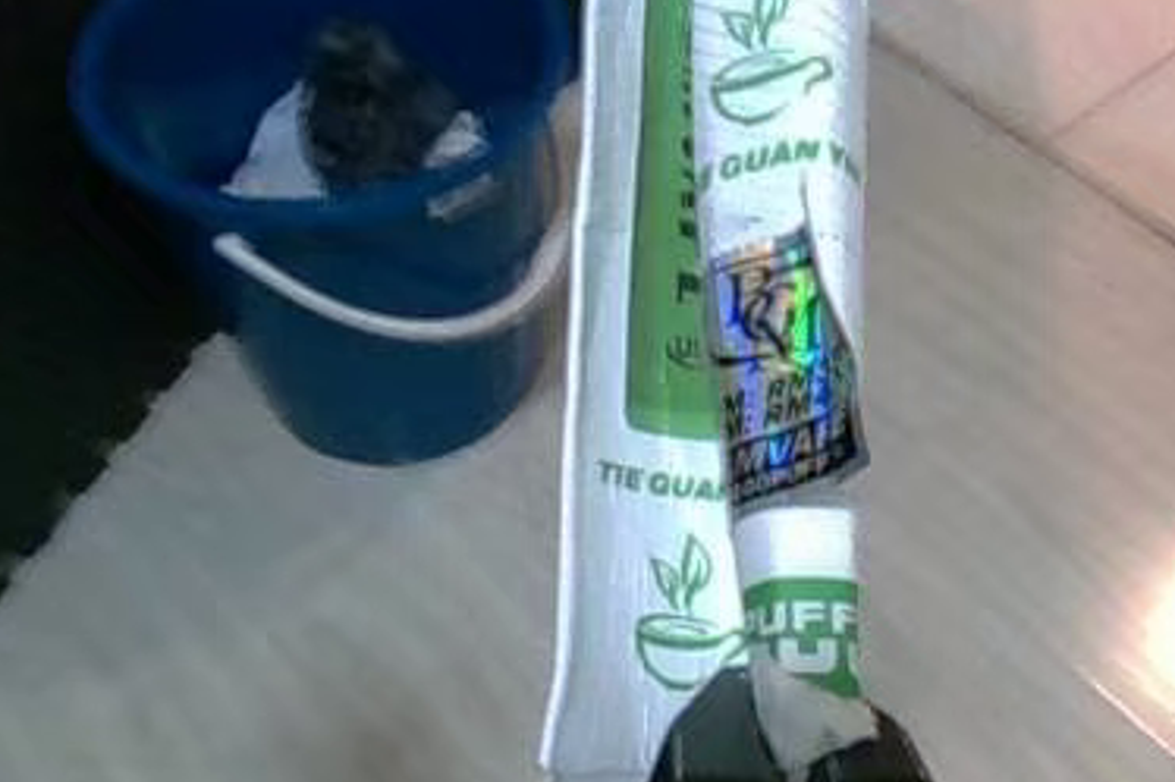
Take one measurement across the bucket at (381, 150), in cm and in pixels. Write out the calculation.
Real size ≈ 26.7 cm
Edges: (199, 280), (566, 21)
Size in the image = sqrt((566 - 199)^2 + (280 - 21)^2) = 449 px
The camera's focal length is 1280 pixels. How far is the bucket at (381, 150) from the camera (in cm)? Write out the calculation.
Distance from the camera = focal length * real size / size in the image = 1280 * 26.7 / 449 = 76.1 cm
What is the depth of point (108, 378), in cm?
89.0
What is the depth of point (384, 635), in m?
0.857
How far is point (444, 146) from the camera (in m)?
0.888
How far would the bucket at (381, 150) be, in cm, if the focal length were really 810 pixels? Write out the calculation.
Distance from the camera = focal length * real size / size in the image = 810 * 26.7 / 449 = 48.2 cm
